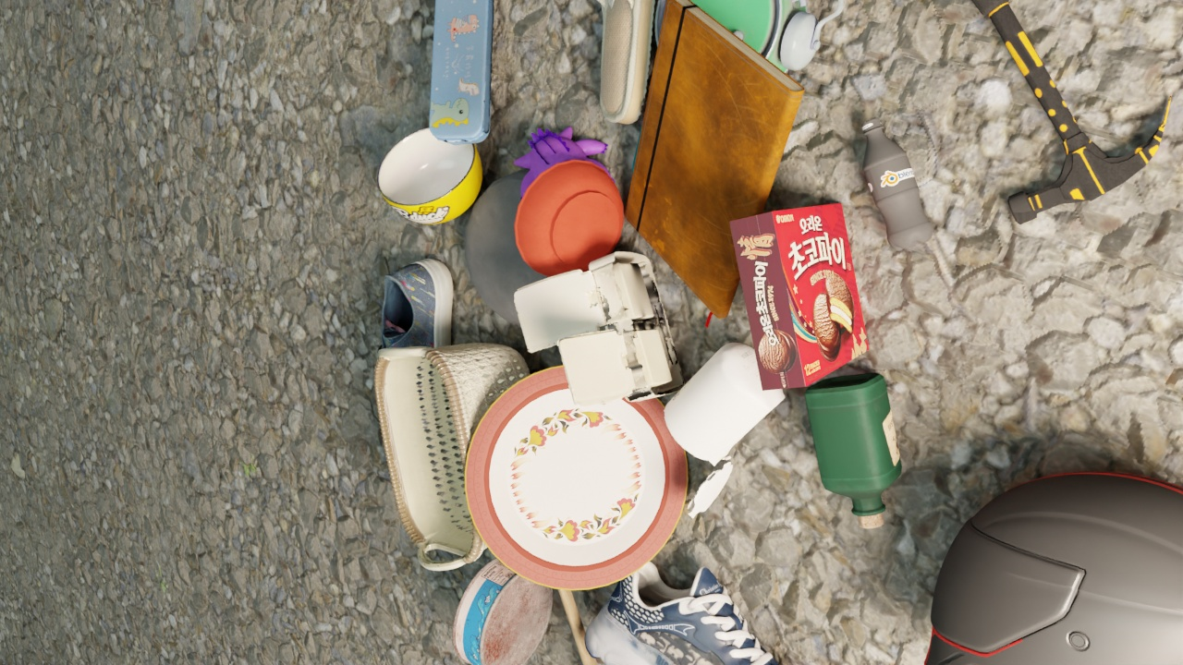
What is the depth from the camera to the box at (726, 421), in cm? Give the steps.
Edges: (776, 389), (689, 516)
Real size across the line of sight ≈ 14.8 cm
Size in the image = sqrt((776 - 689)^2 + (516 - 389)^2) = 154 px
Focal length ≈ 850 px
Depth = focal length * real size / size in the image = 850 * 14.8 / 154 = 81.7 cm
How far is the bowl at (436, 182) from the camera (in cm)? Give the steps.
Edges: (377, 178), (482, 178)
Real size across the line of sight ≈ 12.0 cm
Size in the image = 482 - 377 = 105 px
Depth = focal length * real size / size in the image = 850 * 12.0 / 105 = 97.1 cm
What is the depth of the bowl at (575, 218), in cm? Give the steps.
Edges: (569, 160), (568, 271)
Real size across the line of sight ≈ 11.0 cm
Size in the image = sqrt((569 - 568)^2 + (271 - 160)^2) = 111 px
Depth = focal length * real size / size in the image = 850 * 11.0 / 111 = 84.2 cm
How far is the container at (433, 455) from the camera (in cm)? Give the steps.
Edges: (450, 345), (450, 570)
Real size across the line of sight ≈ 25.5 cm
Size in the image = 570 - 345 = 225 px
Depth = focal length * real size / size in the image = 850 * 25.5 / 225 = 96.3 cm
